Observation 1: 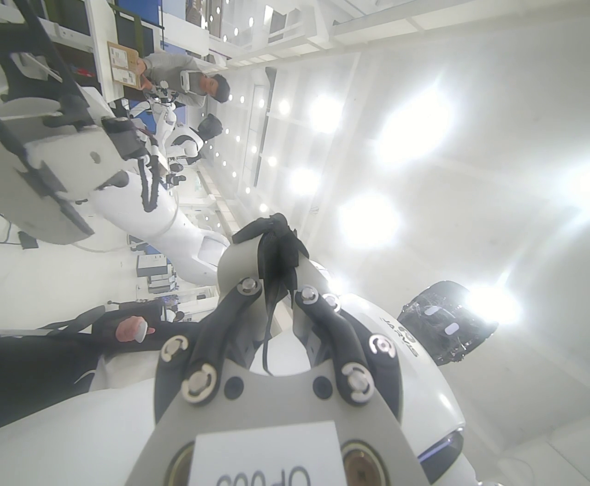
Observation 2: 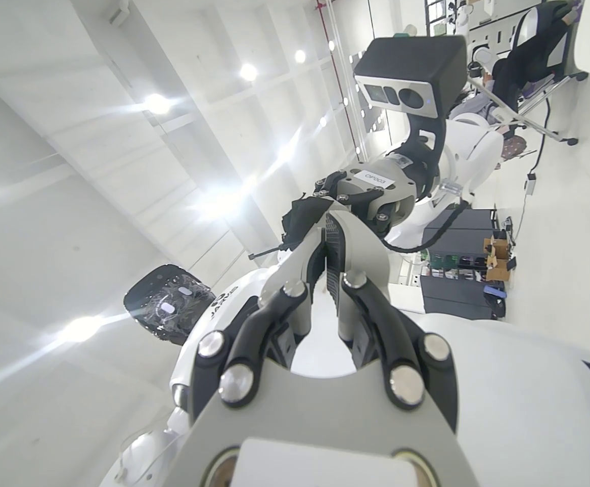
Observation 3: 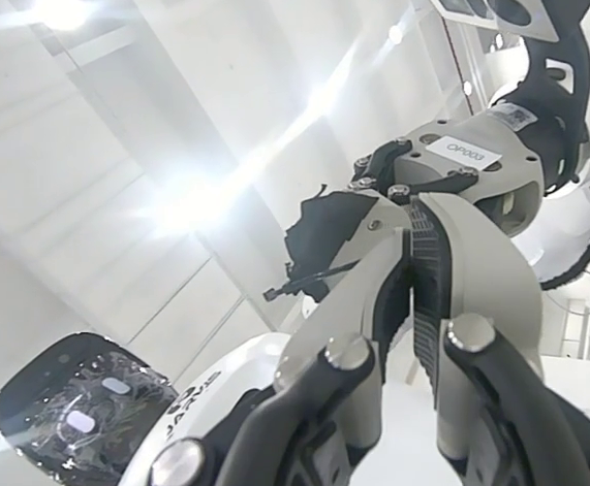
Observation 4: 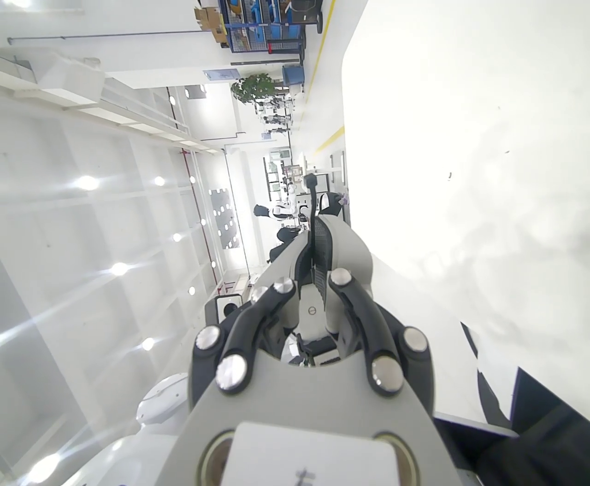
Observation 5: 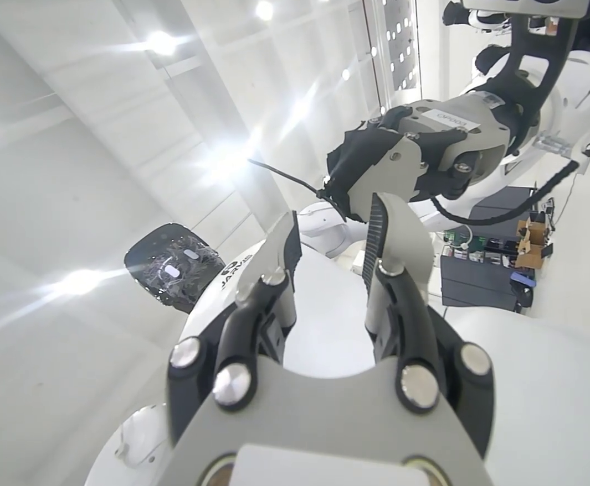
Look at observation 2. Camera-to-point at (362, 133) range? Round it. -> Around 6.3 m.
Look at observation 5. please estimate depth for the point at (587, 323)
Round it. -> I'd estimate 1.9 m.
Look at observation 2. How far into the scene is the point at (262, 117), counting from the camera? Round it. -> Roughly 4.5 m.
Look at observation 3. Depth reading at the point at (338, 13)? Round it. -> The camera is 5.4 m from the point at (338, 13).
